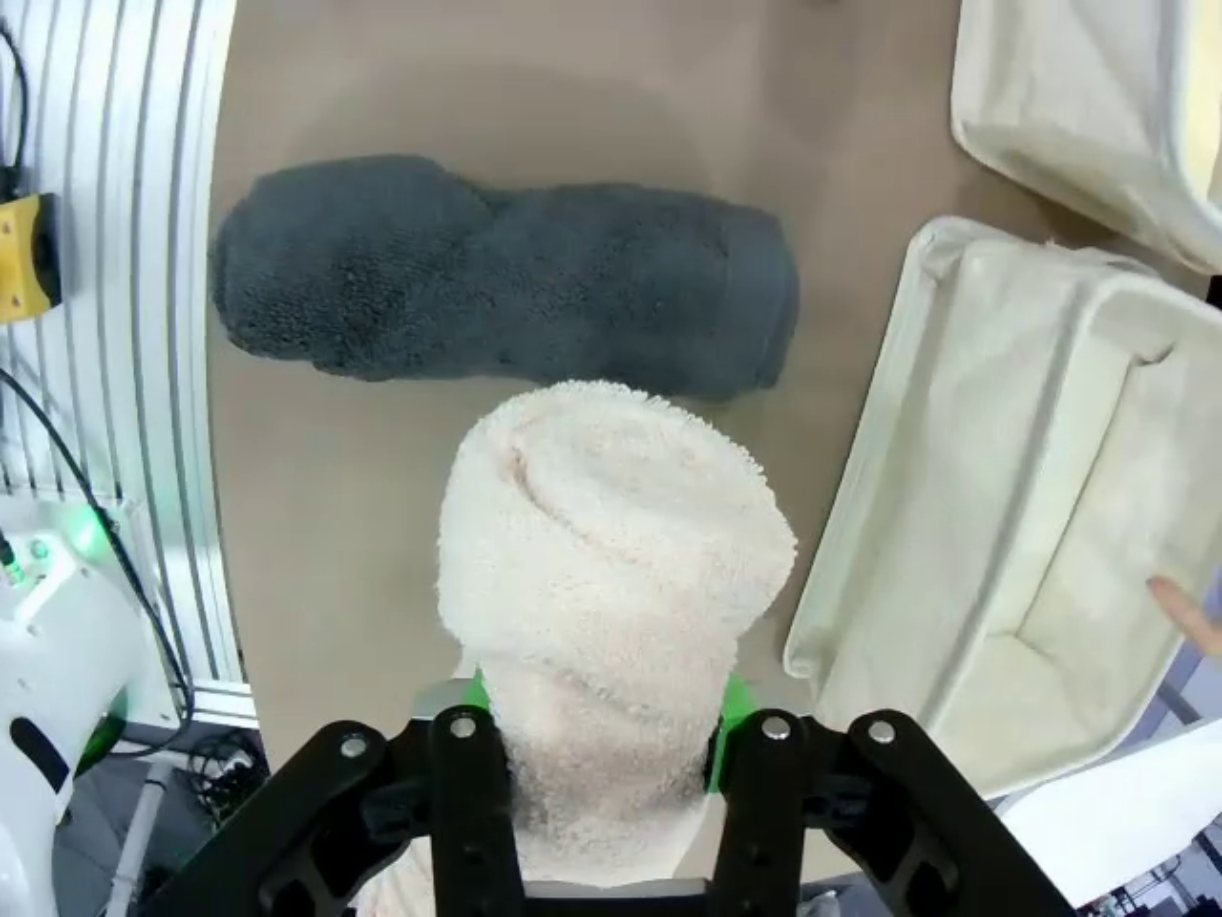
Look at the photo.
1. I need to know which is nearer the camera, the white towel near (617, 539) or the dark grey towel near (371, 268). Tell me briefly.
The white towel is nearer.
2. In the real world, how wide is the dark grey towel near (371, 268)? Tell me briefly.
Close to 62 mm.
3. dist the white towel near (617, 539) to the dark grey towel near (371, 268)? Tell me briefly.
141 mm
